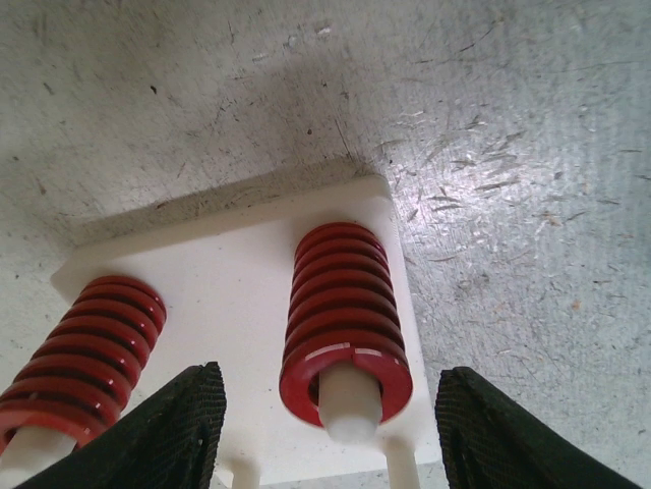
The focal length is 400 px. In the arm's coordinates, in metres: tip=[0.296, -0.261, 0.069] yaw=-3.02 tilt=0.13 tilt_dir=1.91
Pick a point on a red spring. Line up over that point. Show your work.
Red spring: at (75, 384)
Where the gripper would land: (334, 389)
Error right in the image: about -0.066 m
Error up in the image: about -0.002 m
Image right, in the arm's axes = (cos(yaw), sin(yaw)) = (cos(-3.02), sin(-3.02)) = (-0.993, -0.121)
Image up, in the arm's axes = (-sin(yaw), cos(yaw)) = (0.121, -0.993)
Move = error right * image right + error up * image up = -0.066 * (-0.993, -0.121) + (-0.002) * (0.121, -0.993) = (0.065, 0.010) m
New position = tip + move = (0.296, -0.261) + (0.065, 0.010) = (0.361, -0.251) m
Length of the move = sqrt(0.065^2 + 0.010^2) = 0.066 m
Lined up before the move (within 0.02 m)? 0.066 >= 0.02, so no
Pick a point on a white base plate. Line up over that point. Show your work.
White base plate: at (220, 269)
Where the gripper would land: (334, 389)
Error right in the image: about -0.038 m
Error up in the image: about 0.003 m
Image right, in the arm's axes = (cos(yaw), sin(yaw)) = (cos(-3.02), sin(-3.02)) = (-0.993, -0.121)
Image up, in the arm's axes = (-sin(yaw), cos(yaw)) = (0.121, -0.993)
Move = error right * image right + error up * image up = -0.038 * (-0.993, -0.121) + 0.003 * (0.121, -0.993) = (0.038, 0.002) m
New position = tip + move = (0.296, -0.261) + (0.038, 0.002) = (0.334, -0.259) m
Length of the move = sqrt(0.038^2 + 0.002^2) = 0.038 m
Lined up before the move (within 0.02 m)? 0.038 >= 0.02, so no
